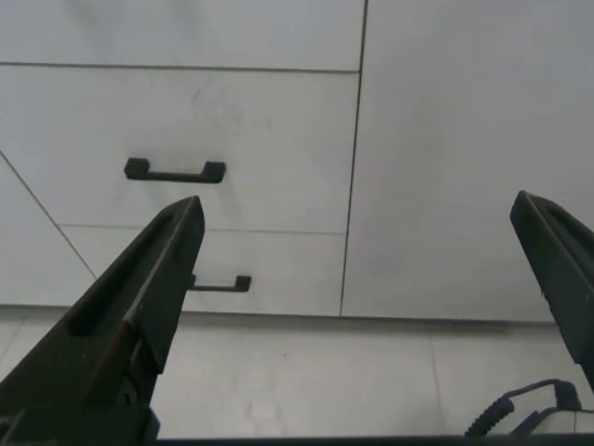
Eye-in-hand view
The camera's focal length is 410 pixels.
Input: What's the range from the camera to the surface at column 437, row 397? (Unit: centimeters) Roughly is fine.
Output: 69 centimeters
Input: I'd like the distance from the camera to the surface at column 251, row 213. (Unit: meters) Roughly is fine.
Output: 0.50 meters
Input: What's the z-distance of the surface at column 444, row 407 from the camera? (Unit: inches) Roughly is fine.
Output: 27 inches
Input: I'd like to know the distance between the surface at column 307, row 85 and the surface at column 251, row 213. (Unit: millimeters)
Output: 186 millimeters
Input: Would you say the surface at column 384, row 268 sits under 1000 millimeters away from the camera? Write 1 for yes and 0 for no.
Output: 1
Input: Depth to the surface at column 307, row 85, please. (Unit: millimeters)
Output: 365 millimeters
